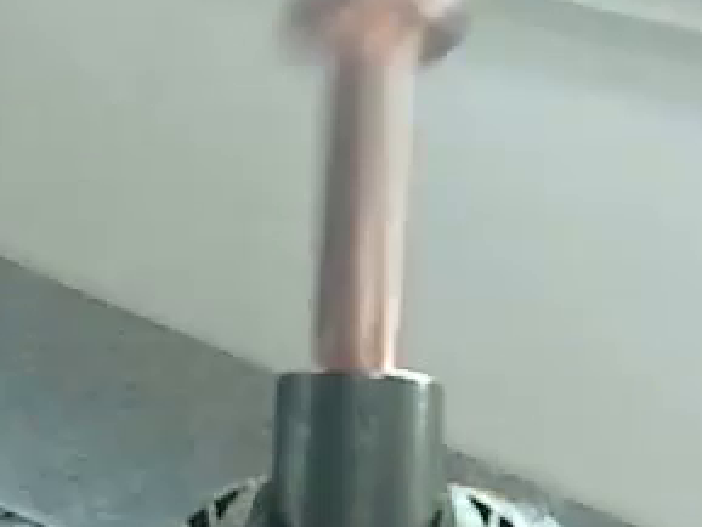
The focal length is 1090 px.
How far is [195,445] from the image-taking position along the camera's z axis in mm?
555

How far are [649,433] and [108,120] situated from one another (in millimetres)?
363

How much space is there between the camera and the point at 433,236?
0.558 meters

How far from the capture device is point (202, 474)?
1.741 feet

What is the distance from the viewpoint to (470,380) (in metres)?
0.563

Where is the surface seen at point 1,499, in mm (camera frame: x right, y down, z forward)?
(-154, 104, 492)

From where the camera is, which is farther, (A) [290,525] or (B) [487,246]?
(B) [487,246]

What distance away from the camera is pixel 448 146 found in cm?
54.2

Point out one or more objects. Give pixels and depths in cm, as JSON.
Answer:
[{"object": "copper bolt", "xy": [368, 236], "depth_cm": 11.8}]

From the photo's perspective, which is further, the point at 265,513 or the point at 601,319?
the point at 601,319

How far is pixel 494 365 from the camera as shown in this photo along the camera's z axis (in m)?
0.554

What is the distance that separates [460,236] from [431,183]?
0.101 ft

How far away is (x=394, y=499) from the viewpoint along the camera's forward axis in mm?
109

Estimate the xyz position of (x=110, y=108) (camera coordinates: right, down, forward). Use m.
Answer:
(-0.142, -0.092, 0.661)

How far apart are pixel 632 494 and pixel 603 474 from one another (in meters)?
0.017

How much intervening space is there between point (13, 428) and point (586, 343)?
0.935 ft

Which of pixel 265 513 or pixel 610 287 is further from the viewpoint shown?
pixel 610 287

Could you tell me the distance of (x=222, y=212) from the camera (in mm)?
632
